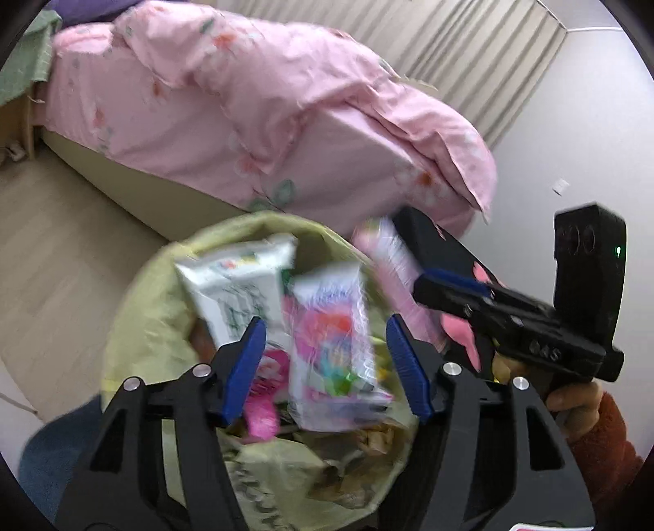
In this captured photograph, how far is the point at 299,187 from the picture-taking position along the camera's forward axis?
1.549 feet

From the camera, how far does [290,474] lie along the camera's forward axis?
0.334ft

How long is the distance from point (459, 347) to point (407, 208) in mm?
254

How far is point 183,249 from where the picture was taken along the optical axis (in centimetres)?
15.6

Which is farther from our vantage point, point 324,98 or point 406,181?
point 406,181

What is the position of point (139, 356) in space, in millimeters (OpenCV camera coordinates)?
(-110, 57, 112)

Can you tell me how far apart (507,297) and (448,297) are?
0.07 meters

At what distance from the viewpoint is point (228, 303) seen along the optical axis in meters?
0.15

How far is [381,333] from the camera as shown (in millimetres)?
231

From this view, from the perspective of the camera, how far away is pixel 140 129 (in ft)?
1.45

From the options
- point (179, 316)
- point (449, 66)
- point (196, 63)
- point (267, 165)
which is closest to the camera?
point (179, 316)

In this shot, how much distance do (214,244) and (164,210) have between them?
0.57m

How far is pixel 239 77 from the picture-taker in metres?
0.28

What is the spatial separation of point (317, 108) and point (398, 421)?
0.44m

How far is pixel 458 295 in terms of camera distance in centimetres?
14.2

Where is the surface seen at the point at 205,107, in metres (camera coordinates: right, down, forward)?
(-0.238, -0.310, 0.395)

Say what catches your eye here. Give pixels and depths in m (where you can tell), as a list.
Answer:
- rust-red sleeve (605, 445)
- bright pink scrap (262, 417): 0.146 m
- long pink packet (393, 262)
- pink-and-white snack packet (333, 351)
- pale yellow-green trash bag (135, 327): 0.117 m

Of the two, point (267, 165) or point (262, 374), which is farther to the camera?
point (267, 165)
